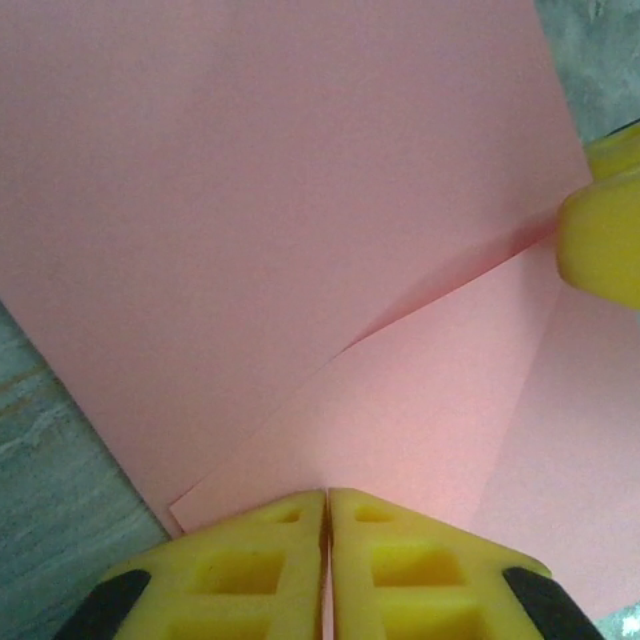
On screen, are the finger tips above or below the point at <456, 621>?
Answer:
above
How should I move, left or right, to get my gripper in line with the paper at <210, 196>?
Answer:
left
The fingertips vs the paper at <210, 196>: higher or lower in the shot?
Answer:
lower
